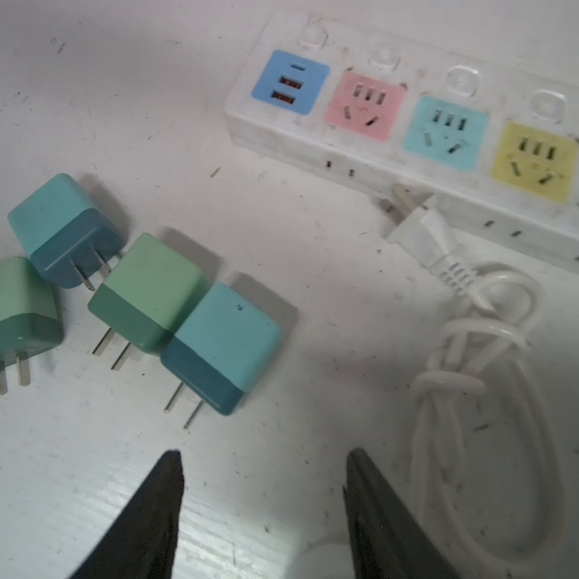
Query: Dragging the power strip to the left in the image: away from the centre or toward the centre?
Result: toward the centre
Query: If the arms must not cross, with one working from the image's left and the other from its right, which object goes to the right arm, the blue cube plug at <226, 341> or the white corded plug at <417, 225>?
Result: the white corded plug
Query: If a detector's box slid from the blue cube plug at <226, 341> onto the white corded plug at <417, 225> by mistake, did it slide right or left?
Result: right
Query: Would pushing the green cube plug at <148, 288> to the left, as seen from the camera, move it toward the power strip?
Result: no
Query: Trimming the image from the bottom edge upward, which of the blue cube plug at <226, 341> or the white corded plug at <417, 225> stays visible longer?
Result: the white corded plug
